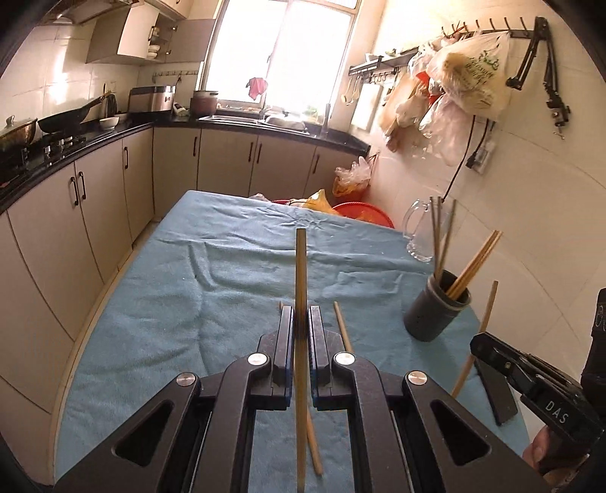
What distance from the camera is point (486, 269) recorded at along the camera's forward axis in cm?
50.9

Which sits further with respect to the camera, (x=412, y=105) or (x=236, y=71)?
(x=236, y=71)

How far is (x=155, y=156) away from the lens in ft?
4.078

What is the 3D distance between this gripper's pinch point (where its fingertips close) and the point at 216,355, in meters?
0.169

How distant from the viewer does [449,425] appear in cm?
4.5

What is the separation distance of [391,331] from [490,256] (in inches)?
17.15

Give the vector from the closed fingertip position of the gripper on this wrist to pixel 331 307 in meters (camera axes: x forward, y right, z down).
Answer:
(0.220, 0.047, 0.049)

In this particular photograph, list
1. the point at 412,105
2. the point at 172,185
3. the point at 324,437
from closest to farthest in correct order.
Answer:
the point at 324,437 < the point at 412,105 < the point at 172,185

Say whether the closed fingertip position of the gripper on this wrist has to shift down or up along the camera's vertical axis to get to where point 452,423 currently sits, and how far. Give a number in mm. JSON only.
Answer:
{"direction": "down", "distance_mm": 16}

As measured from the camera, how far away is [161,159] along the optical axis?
1264 mm

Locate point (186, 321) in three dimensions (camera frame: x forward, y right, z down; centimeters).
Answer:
(26.2, -14.6, 8.6)

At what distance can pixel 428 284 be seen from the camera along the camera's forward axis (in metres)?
0.318

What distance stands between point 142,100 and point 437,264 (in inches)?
66.15

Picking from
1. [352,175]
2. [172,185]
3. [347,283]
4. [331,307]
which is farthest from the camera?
[172,185]

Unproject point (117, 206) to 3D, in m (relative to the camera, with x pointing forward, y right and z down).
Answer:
(0.971, -1.008, -0.252)

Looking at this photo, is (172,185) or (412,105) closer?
(412,105)

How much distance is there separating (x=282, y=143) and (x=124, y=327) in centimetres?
134.4

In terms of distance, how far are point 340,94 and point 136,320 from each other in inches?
76.72

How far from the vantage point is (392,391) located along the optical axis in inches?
2.50

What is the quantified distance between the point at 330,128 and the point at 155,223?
157.6 cm

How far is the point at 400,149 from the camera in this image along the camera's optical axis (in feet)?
3.295

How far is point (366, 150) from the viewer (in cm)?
137.7

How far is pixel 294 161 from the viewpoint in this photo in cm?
139.1

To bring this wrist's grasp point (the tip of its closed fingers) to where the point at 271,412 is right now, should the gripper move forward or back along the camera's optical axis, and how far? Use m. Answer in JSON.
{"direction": "forward", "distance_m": 0.072}

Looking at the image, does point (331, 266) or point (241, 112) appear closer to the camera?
point (331, 266)

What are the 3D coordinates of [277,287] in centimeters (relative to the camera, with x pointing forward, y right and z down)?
(35.7, -3.7, 5.3)

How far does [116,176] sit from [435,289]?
54.33 inches
